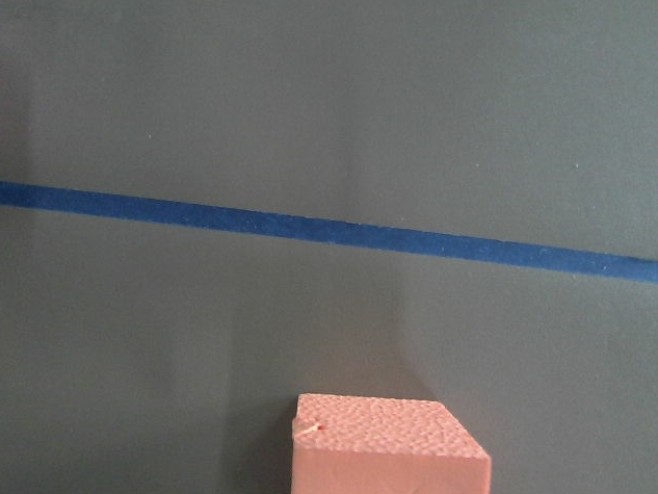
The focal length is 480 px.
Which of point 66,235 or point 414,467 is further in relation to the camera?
point 66,235

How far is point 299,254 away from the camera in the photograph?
0.199 meters

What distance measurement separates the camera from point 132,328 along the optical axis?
0.196m

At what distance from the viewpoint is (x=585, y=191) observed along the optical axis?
20.4 cm

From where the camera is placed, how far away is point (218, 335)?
0.646ft

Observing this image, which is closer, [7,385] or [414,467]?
[414,467]

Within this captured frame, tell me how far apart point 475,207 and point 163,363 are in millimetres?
143

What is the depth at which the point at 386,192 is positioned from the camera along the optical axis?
0.662ft

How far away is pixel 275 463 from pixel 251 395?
2.9 centimetres

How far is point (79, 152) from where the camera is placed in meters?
0.199

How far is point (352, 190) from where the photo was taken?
0.661ft

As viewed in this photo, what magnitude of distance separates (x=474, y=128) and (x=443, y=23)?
0.153ft

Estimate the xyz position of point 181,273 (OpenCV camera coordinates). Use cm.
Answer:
(-6.0, 1.1, 19.8)

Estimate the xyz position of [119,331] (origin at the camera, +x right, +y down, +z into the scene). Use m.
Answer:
(-0.085, 0.034, 0.195)

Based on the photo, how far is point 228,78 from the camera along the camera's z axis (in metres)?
0.202

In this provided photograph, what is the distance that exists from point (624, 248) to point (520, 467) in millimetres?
101

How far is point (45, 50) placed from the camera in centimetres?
20.0

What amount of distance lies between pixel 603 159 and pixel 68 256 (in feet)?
0.742

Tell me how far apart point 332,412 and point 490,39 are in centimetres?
16.6

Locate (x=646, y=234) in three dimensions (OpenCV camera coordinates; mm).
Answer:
(134, -5, 204)

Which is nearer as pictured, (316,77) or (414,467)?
(414,467)
